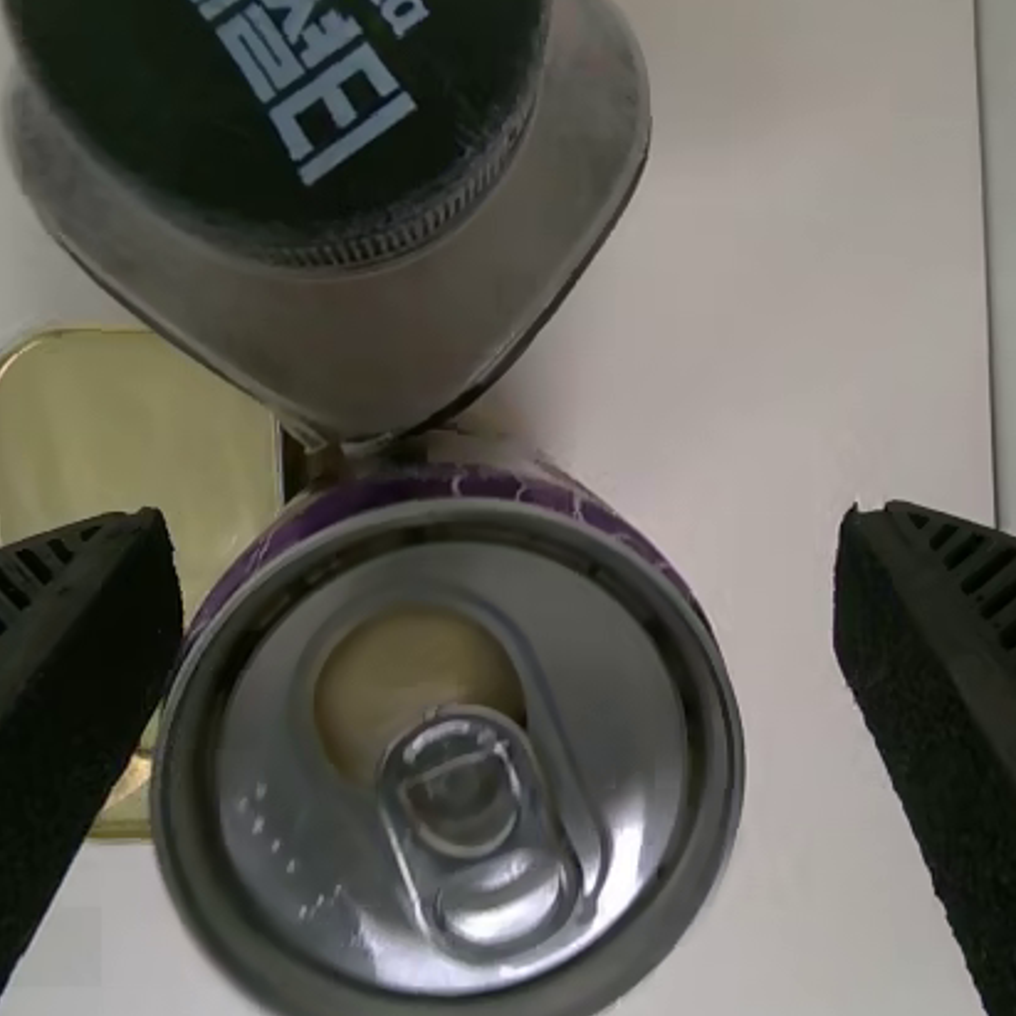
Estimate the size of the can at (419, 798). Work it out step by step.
Real size ≈ 5.6 cm
Edge pixels: (260, 997), (634, 530)
Apparent size = √((634 - 260)² + (997 - 530)²) = 598 px
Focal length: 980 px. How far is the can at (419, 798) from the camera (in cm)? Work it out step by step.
Distance from the camera = focal length × real size / apparent size = 980 × 5.6 / 598 = 9.2 cm
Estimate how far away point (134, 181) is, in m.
0.070
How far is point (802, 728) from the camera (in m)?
0.258
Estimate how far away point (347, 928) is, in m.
0.092
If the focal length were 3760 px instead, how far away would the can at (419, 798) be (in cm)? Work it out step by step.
Distance from the camera = focal length × real size / apparent size = 3760 × 5.6 / 598 = 35.2 cm
